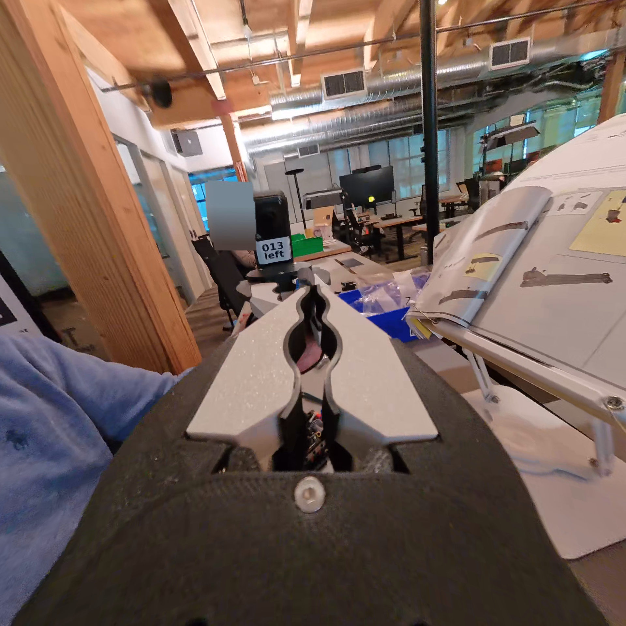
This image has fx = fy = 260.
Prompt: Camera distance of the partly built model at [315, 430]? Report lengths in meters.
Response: Approximately 0.432 m.

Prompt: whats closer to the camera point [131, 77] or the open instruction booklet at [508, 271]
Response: The open instruction booklet at [508, 271].

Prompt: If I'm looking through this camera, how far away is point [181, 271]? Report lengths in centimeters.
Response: Approximately 454.6 cm.

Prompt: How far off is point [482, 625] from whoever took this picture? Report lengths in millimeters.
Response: Approximately 36 mm.

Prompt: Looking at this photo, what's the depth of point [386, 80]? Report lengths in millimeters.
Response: Approximately 4061 mm.

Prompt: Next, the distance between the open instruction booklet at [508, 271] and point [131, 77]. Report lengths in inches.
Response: Approximately 220.5 in.

